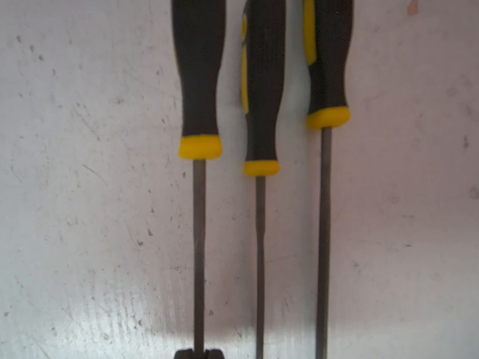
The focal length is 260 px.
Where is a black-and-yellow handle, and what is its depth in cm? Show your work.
Position in the image: (264, 16)
Endpoints: (241, 80), (283, 81)
Size in pixels = √((283 − 241)² + (81 − 80)²) = 42 px
Actual size ≈ 1.5 cm
Distance from the camera = focal length × actual size / size in pixels = 260 × 1.5 / 42 = 9.3 cm
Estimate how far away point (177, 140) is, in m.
0.115
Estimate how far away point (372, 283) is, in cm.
12.2
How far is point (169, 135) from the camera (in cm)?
11.5
